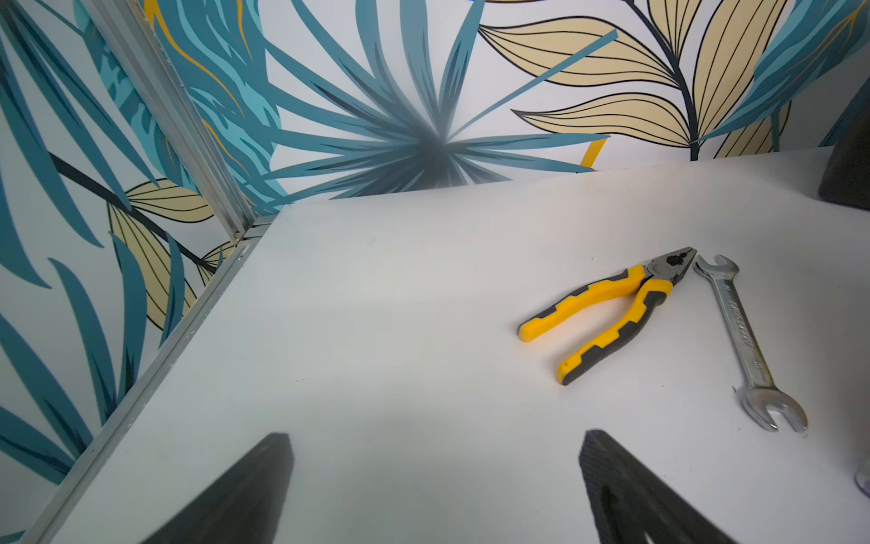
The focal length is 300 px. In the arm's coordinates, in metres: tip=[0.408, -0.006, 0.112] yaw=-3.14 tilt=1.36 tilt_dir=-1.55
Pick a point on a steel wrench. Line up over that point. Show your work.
Steel wrench: pixel (762, 397)
Going straight down, the gripper lands at: (451, 532)
Error right in the picture: about 0.190 m
Error up in the picture: about 0.054 m
Picture right, in the arm's axes = (cos(yaw), sin(yaw)) = (cos(-3.14), sin(-3.14)) = (-1.000, -0.002)
Picture up, in the arm's axes = (-sin(yaw), cos(yaw)) = (0.002, -1.000)
Move = error right * picture right + error up * picture up = 0.190 * (-1.000, -0.002) + 0.054 * (0.002, -1.000) = (-0.190, -0.054) m
New position = tip + move = (0.408, -0.006) + (-0.190, -0.054) = (0.218, -0.060) m
Distance to move = sqrt((-0.190)^2 + (-0.054)^2) = 0.198 m
Lined up before the move (within 0.02 m)? 0.198 >= 0.02, so no
